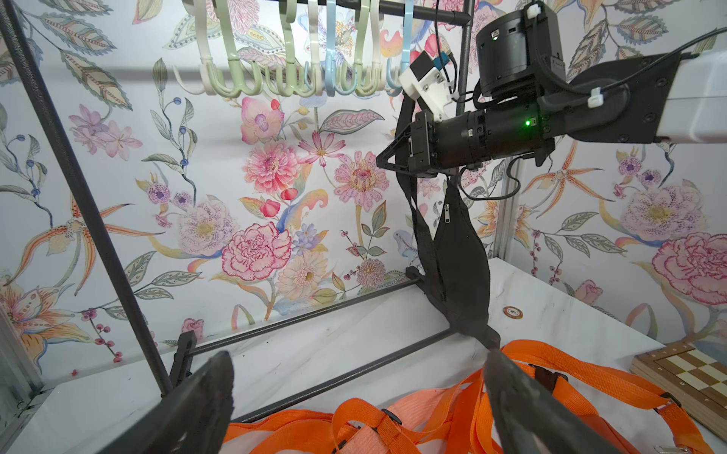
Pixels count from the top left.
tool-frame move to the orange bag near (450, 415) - right: 130mm, down: 308mm, forward: 145mm
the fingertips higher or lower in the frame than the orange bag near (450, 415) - higher
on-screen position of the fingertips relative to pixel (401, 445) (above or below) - above
